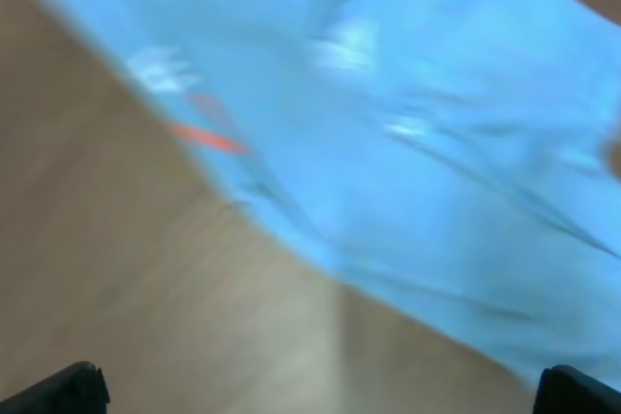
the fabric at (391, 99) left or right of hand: right
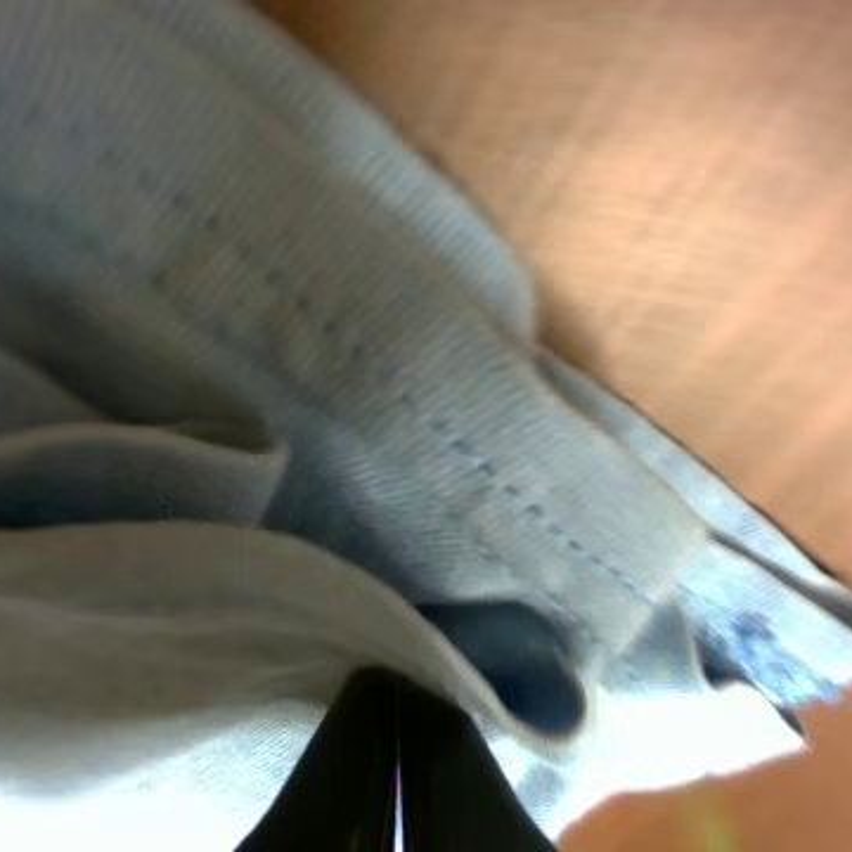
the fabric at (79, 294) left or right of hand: left
